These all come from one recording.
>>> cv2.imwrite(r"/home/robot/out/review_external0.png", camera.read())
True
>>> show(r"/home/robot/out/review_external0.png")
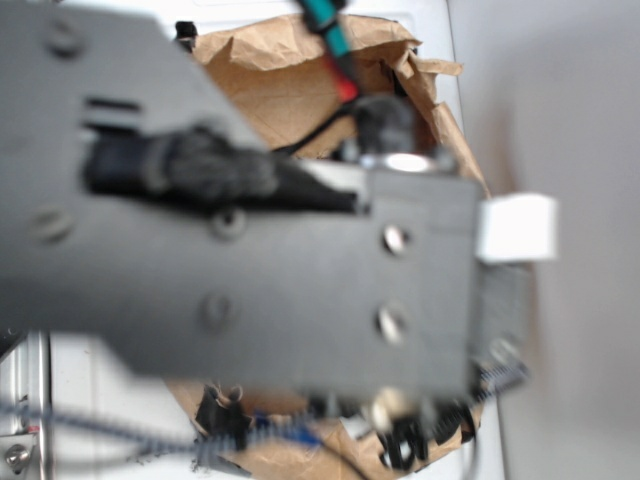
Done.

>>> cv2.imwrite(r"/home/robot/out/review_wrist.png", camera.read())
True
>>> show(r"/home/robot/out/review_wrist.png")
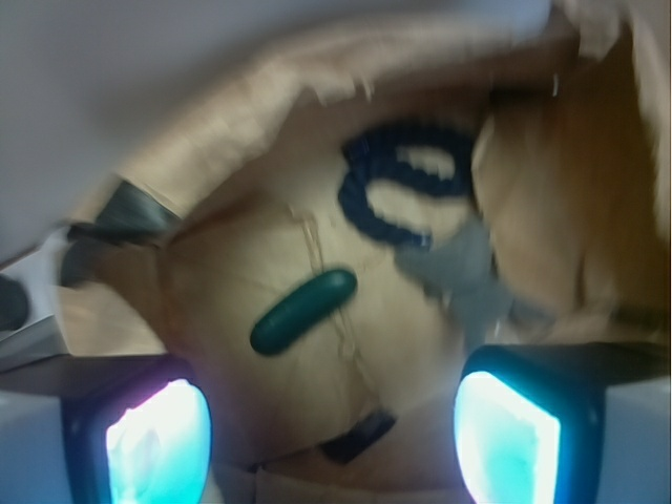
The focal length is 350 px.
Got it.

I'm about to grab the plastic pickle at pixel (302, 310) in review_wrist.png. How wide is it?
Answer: 23mm
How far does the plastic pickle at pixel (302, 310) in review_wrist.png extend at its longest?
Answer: 72mm
